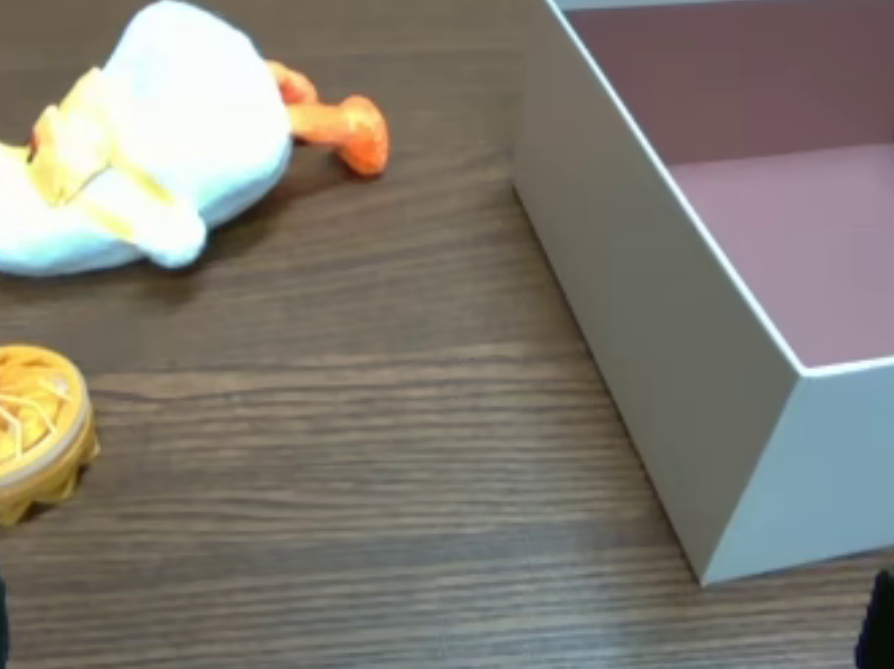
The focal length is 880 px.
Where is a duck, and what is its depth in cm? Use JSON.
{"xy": [155, 155], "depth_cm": 30.3}
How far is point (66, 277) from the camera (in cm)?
32.9
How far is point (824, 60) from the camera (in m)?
0.36
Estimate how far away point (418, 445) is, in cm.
28.0
